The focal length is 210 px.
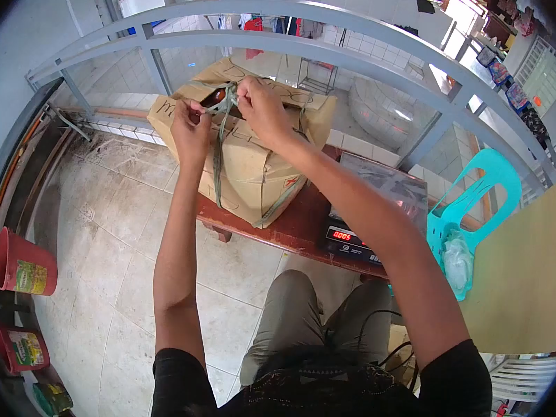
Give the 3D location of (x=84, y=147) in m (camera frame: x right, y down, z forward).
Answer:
(-1.807, -0.561, 1.319)

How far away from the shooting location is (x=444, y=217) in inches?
29.01

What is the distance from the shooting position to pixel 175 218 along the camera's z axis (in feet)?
0.98

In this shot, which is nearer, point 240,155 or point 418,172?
point 240,155

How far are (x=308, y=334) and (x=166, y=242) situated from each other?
41.3 cm

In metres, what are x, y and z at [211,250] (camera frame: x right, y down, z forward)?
(-0.340, 0.215, 1.042)

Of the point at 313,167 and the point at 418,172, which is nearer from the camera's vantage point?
the point at 313,167

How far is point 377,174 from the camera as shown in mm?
622

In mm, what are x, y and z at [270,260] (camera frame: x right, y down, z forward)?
(-35, 257, 1035)

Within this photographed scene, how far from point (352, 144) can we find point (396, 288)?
1.14 metres

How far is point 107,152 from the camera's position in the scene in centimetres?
129.0

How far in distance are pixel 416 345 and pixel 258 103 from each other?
1.273 ft

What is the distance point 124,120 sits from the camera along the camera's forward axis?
4.008ft

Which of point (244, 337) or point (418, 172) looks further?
point (418, 172)

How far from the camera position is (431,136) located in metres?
1.71

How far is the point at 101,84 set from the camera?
4.978ft

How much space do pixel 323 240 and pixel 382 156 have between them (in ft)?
2.84

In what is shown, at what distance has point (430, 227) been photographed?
72.6 centimetres

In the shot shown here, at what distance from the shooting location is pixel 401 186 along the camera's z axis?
2.038ft

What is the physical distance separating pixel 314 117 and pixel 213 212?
0.43m

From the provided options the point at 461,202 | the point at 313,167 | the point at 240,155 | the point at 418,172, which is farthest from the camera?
the point at 418,172

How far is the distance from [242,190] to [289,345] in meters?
0.39

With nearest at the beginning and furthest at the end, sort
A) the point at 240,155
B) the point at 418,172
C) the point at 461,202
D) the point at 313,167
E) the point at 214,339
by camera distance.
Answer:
the point at 313,167
the point at 240,155
the point at 461,202
the point at 214,339
the point at 418,172
